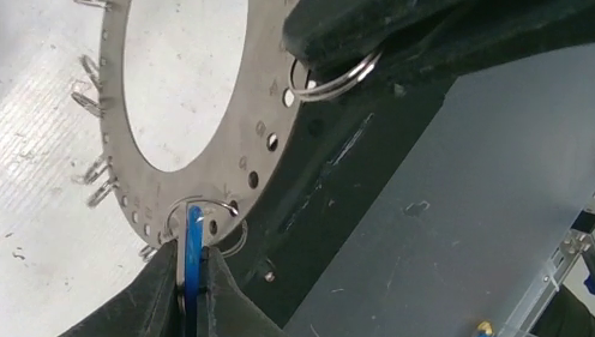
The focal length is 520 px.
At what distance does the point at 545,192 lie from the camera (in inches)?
28.45

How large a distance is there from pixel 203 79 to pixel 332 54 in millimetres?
274

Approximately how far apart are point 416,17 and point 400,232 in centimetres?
47.1

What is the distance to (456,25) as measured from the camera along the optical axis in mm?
98

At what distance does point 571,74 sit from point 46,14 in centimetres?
61.0

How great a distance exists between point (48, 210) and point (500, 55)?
29.3 centimetres

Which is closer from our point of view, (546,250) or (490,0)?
(490,0)

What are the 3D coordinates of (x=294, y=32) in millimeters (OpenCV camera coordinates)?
(-1, -26, 103)

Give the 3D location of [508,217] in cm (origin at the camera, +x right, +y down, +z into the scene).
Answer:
(25.2, 6.2, 68.1)

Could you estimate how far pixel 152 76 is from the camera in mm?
337

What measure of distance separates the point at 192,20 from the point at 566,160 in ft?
1.88

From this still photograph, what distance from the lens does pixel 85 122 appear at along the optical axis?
1.032 feet

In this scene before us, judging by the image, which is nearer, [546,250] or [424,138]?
[424,138]

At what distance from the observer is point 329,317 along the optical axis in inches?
20.26

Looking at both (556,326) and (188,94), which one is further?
(556,326)

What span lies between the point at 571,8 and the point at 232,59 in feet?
0.99

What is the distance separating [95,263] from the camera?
342mm

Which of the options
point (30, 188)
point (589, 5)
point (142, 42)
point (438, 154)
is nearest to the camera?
point (589, 5)

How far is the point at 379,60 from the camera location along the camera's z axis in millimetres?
103

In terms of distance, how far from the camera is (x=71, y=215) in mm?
323

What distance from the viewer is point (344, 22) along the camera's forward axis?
0.316ft

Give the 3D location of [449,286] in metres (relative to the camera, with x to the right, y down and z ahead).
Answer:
(0.174, 0.139, 0.637)

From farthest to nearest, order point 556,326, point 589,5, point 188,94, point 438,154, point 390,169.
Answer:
point 556,326 → point 438,154 → point 390,169 → point 188,94 → point 589,5
